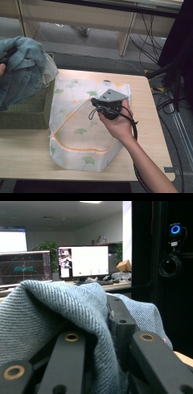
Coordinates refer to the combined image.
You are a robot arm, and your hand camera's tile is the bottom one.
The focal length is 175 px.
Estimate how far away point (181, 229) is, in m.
1.21
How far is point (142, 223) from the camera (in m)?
1.33
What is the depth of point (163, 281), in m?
1.40
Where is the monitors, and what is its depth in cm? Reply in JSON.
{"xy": [83, 262], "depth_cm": 199.0}
